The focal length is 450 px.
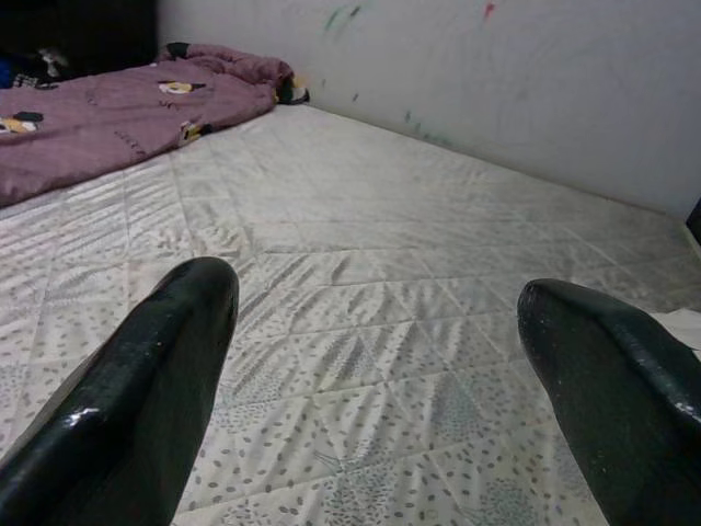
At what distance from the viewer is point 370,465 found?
0.45 meters

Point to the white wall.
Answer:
[526,77]

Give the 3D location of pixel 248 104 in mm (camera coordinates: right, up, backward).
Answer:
(-299, 450, -1274)

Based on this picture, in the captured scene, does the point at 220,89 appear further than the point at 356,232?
Yes

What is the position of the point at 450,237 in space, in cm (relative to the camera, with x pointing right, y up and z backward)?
(19.7, 4.9, -89.2)

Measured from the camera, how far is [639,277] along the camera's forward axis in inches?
35.45

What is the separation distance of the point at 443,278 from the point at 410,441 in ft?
1.11

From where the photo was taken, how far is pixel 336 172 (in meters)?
1.06

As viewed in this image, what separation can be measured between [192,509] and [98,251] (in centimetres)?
43.1

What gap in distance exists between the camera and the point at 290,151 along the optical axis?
1.11 meters

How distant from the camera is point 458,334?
647 mm

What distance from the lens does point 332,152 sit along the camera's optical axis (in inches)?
45.53

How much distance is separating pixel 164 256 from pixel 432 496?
1.623ft

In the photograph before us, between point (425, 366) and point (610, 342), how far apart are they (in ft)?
1.73

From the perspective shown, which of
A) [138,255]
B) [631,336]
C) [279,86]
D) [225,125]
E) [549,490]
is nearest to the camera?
[631,336]

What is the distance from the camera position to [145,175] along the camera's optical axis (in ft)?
2.87

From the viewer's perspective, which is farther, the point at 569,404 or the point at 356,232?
the point at 356,232

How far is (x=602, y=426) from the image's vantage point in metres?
0.07
